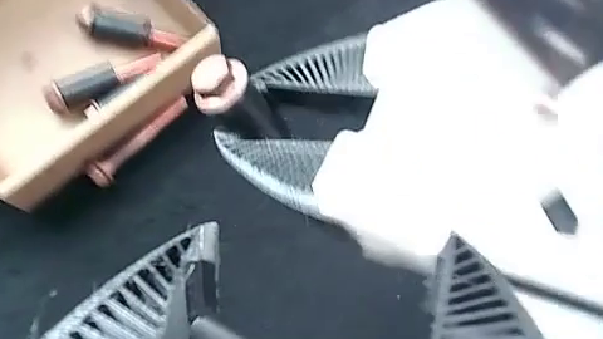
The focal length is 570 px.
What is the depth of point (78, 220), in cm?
35.2
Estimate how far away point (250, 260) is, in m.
0.346
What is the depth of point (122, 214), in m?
0.354
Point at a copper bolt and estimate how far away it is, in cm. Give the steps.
Pixel: (102, 171)
Opposite edges: (93, 181), (168, 105)
Size in pixels = sqrt((168 - 93)**2 + (181 - 105)**2) = 107 px
Real size ~ 6.8 cm
Depth = focal length * real size / size in pixels = 570 * 6.8 / 107 = 36.2 cm
